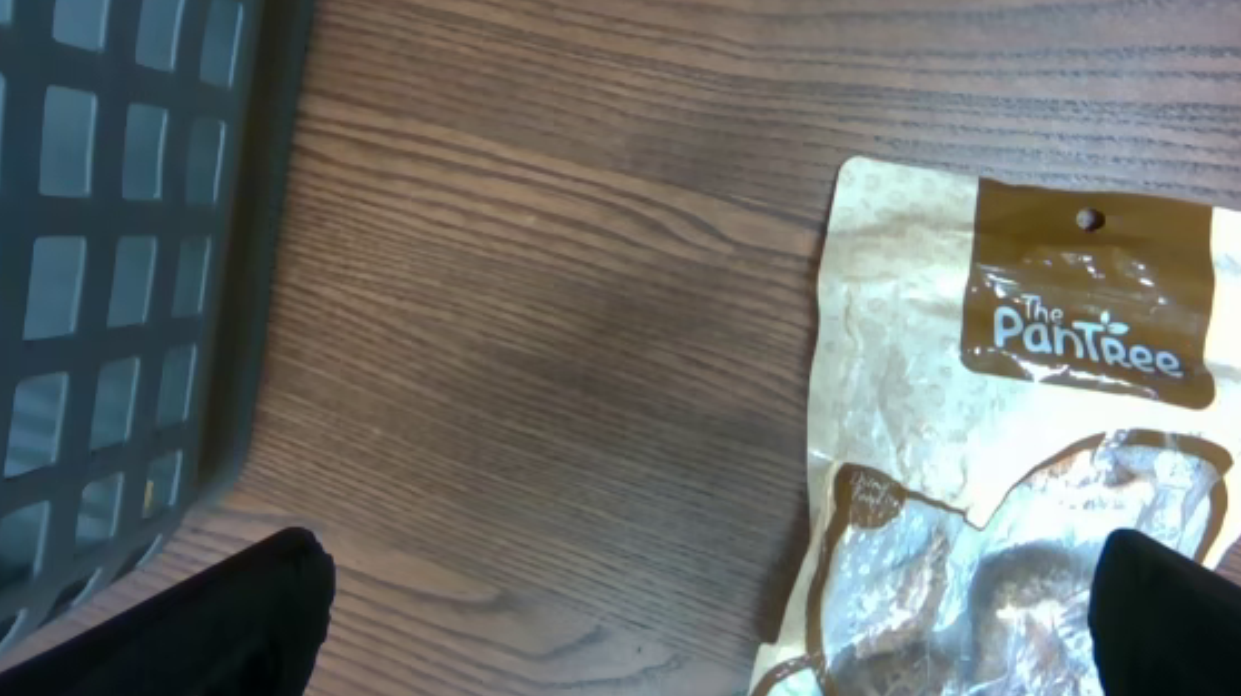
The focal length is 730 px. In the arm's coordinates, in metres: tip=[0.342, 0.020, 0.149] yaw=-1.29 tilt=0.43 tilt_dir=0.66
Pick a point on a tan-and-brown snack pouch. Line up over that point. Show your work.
Tan-and-brown snack pouch: pixel (1088, 339)
Where the gripper would land: (771, 388)
Error right in the image ≈ 0.094 m
Error up in the image ≈ 0.022 m
Image right, in the arm's axes = (cos(yaw), sin(yaw)) = (cos(-1.29), sin(-1.29)) = (0.277, -0.961)
Image up, in the arm's axes = (-sin(yaw), cos(yaw)) = (0.961, 0.277)
Move = error right × image right + error up × image up = 0.094 × (0.277, -0.961) + 0.022 × (0.961, 0.277) = (0.047, -0.084) m
Target = tip + move = (0.342, 0.020) + (0.047, -0.084) = (0.389, -0.064) m
Length of the move = √(0.047² + (-0.084)²) = 0.096 m
Already lined up (within 0.02 m)? 0.096 ≥ 0.02, so no
